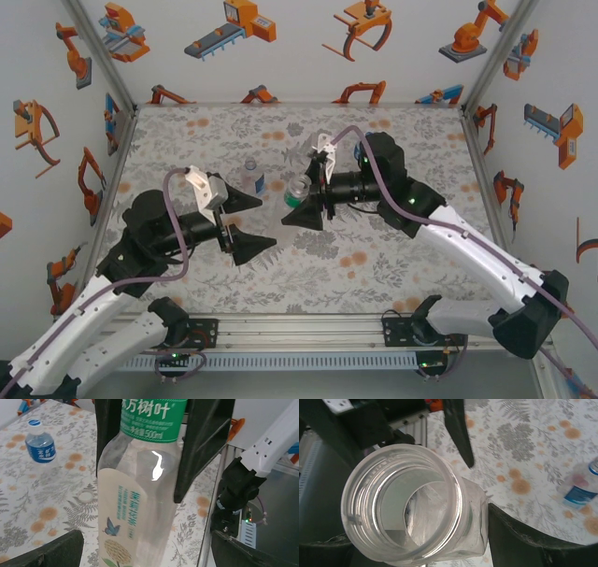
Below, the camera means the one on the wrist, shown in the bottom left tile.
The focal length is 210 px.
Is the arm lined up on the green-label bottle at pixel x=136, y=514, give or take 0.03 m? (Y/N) Y
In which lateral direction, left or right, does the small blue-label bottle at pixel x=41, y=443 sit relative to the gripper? left
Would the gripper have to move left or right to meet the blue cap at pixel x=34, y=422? left
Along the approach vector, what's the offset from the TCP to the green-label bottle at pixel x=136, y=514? 0.01 m
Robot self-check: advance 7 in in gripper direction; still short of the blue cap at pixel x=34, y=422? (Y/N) Y
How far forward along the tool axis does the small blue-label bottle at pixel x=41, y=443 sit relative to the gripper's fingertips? 0.33 m
